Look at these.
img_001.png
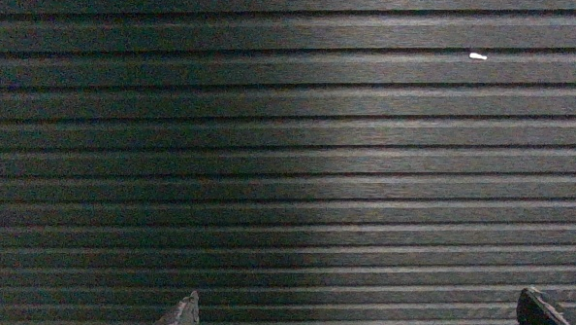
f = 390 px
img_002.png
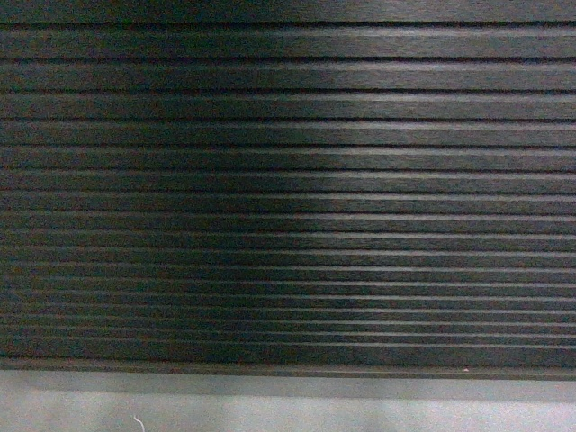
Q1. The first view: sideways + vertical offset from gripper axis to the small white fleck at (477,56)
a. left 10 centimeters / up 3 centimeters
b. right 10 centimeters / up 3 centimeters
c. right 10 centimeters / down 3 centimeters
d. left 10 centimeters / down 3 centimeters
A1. b

